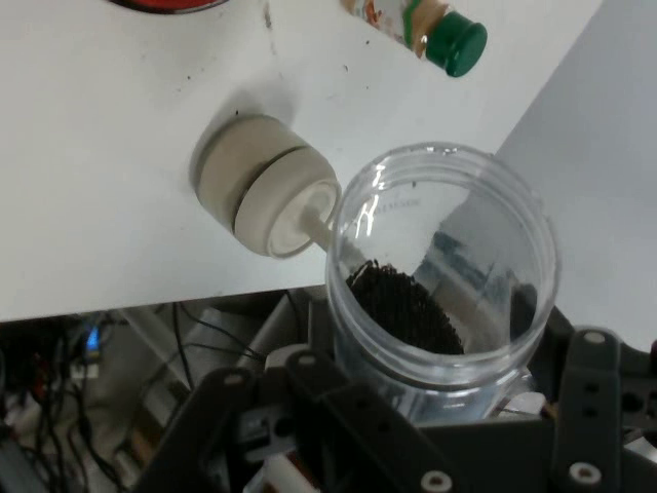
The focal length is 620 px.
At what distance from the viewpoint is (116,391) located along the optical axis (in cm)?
172.4

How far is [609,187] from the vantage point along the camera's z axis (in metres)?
1.044

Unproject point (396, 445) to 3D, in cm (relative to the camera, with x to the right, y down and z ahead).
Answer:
(1.1, 3.2, 10.1)

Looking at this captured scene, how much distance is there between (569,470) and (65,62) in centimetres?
30.2

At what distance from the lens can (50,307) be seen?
41.7cm

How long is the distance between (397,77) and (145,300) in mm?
293

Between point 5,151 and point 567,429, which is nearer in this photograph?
point 567,429

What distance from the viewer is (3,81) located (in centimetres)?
29.5

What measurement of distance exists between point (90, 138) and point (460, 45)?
0.745 ft

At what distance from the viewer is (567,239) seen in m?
1.100

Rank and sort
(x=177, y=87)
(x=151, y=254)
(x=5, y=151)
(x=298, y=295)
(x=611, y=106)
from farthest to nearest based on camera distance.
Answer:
(x=298, y=295)
(x=611, y=106)
(x=151, y=254)
(x=177, y=87)
(x=5, y=151)

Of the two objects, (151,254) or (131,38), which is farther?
(151,254)

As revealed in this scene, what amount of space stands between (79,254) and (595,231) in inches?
35.74

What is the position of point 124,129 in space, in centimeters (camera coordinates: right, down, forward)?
(-12.0, -6.8, 36.7)

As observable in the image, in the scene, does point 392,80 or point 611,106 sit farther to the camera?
point 611,106

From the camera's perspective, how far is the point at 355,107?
1.772ft

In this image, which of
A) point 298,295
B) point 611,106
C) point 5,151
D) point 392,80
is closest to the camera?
point 5,151

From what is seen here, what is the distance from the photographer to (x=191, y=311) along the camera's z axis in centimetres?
165.3

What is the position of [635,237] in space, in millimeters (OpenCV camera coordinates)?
(505, -14, 1034)

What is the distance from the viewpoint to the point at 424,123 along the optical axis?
66.2 cm

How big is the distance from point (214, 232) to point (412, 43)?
213mm

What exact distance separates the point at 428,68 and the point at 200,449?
0.534 meters

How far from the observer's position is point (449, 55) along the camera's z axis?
39.2cm
